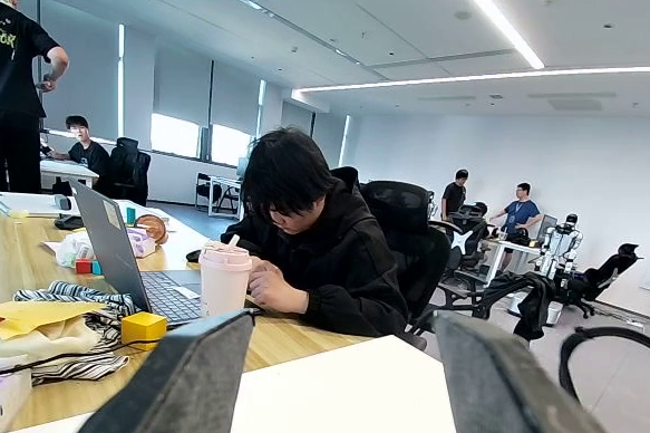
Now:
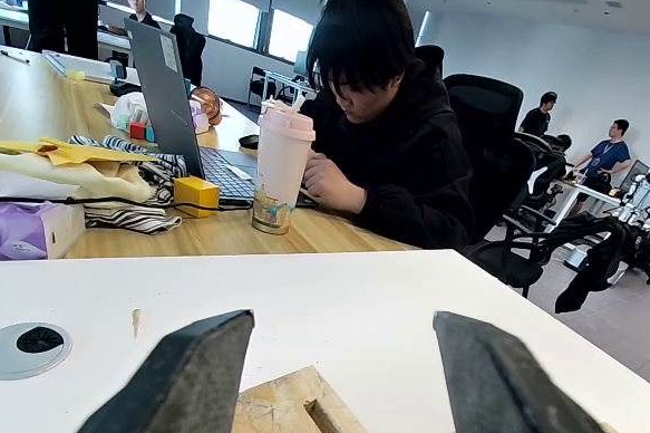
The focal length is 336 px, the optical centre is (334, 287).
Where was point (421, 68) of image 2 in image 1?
[341, 187]
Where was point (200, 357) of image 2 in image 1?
on the gripper
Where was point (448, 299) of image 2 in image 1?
[392, 391]
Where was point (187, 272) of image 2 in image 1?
hidden
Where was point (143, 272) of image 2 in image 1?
hidden
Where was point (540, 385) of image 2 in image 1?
on the gripper
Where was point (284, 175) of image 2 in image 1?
[228, 300]
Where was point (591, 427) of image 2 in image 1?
on the gripper
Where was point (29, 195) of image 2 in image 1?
out of view
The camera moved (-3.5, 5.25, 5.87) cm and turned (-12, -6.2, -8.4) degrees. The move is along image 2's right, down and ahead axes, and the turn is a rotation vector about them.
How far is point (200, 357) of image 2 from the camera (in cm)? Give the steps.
Same point in image 1: it moves with the camera, so can't triangulate
Depth ≈ 6.7 cm
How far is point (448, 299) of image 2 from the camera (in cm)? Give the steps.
Same point in image 1: (392, 391)
Lens distortion: small
Corrected for the turn = (392, 391) rotated by (12, 6.2, 8.4) degrees = (416, 329)
Disparity in x = 416 − 448 = -32 px
Pixels from centre = 416 − 334 = 82 px
Depth = (focal length × move right − pixels from centre × move ahead) ÷ disparity = (336 × (-3.5) − 82 × 5.87) ÷ (-32) = (-1176 − 481.34) ÷ (-32) = -1657.34 ÷ (-32) = 51.8 cm
